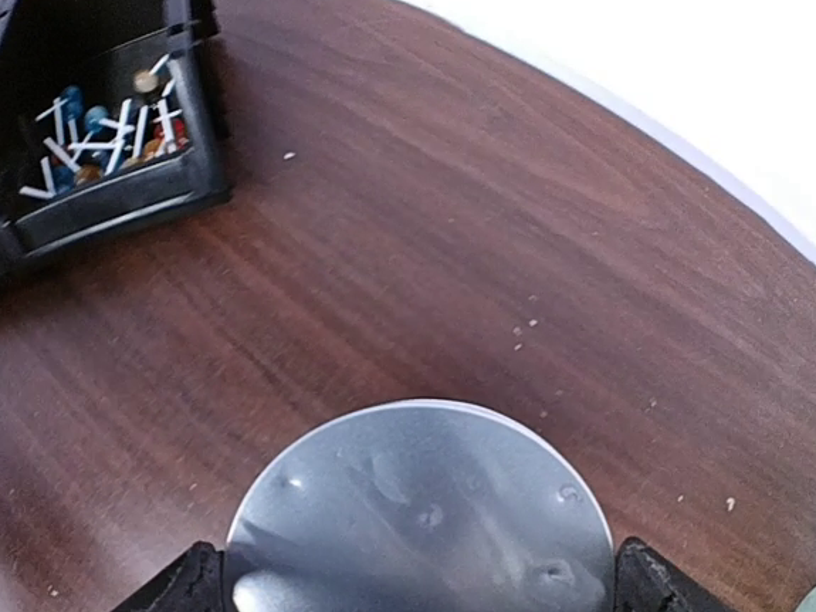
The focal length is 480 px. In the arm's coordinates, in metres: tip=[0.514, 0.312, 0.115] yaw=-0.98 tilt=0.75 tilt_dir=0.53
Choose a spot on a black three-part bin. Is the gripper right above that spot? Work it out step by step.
Black three-part bin: pixel (85, 95)
Where the gripper would land: (417, 574)
Error right in the picture ~ -0.197 m
Error up in the picture ~ 0.229 m
Picture right, in the arm's axes = (cos(yaw), sin(yaw)) = (cos(-0.98), sin(-0.98)) = (0.557, -0.830)
Picture up, in the arm's axes = (-sin(yaw), cos(yaw)) = (0.830, 0.557)
Move = error right * picture right + error up * picture up = -0.197 * (0.557, -0.830) + 0.229 * (0.830, 0.557) = (0.080, 0.291) m
New position = tip + move = (0.514, 0.312) + (0.080, 0.291) = (0.594, 0.603) m
Length of the move = sqrt(0.080**2 + 0.291**2) = 0.302 m
Lined up (within 0.02 m)? 0.302 >= 0.02, so no
